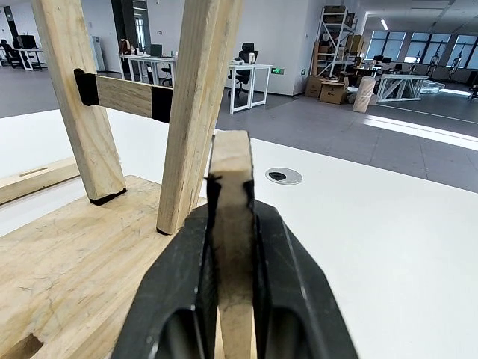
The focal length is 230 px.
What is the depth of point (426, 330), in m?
0.16
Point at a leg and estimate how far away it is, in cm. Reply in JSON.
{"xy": [210, 20], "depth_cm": 12.4}
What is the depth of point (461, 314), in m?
0.17
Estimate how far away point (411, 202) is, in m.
0.30
